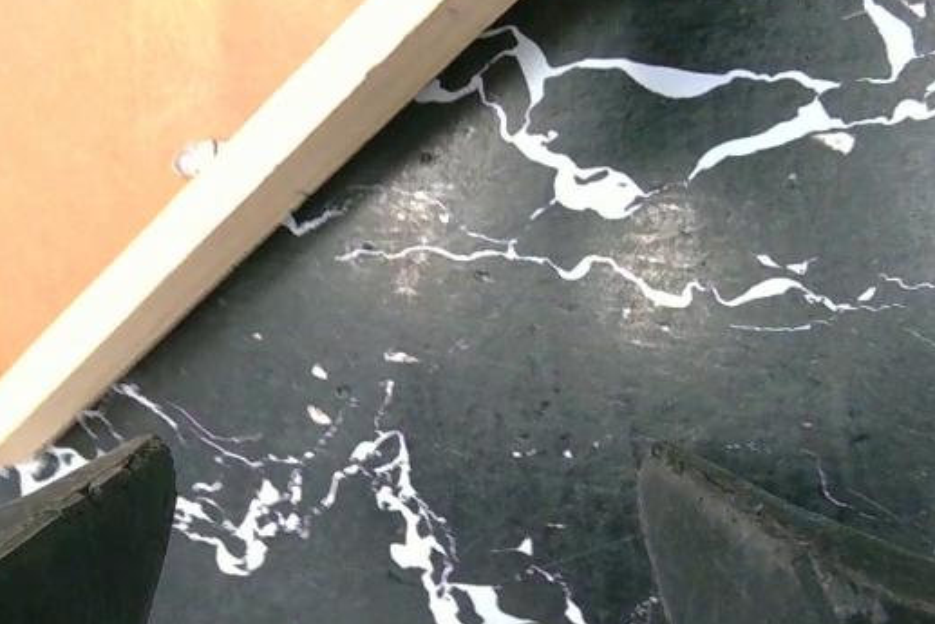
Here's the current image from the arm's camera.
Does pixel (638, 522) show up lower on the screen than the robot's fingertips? yes
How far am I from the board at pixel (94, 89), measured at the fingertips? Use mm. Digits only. 164
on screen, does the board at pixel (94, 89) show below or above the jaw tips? above
